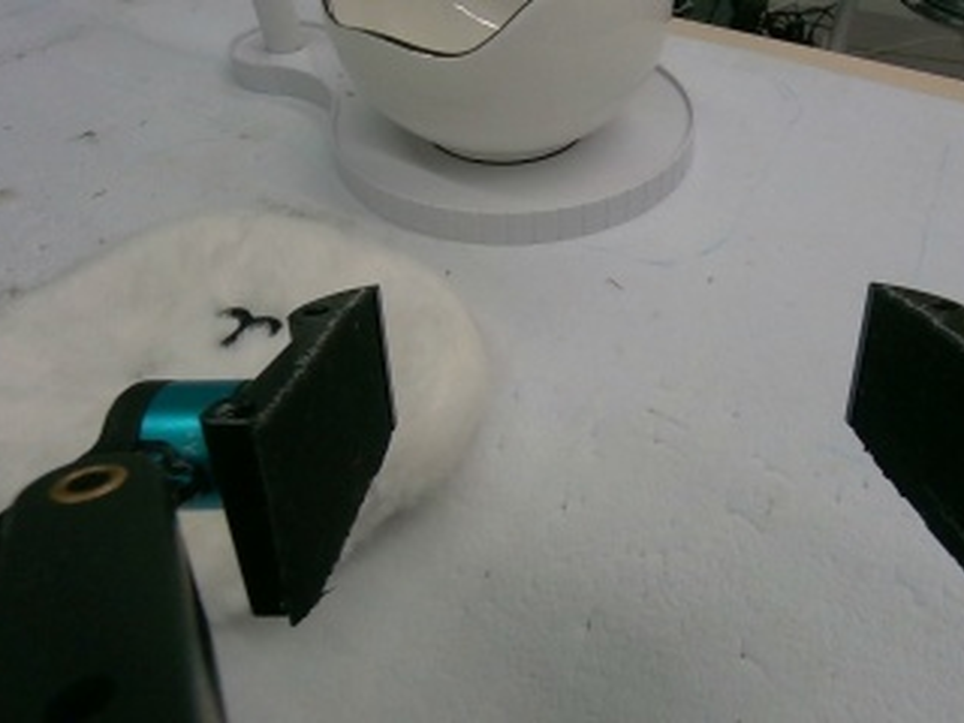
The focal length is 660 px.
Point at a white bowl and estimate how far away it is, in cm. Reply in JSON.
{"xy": [501, 76], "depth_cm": 22.1}
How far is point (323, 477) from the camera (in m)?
0.085
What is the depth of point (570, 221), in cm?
25.7
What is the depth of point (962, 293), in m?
0.242
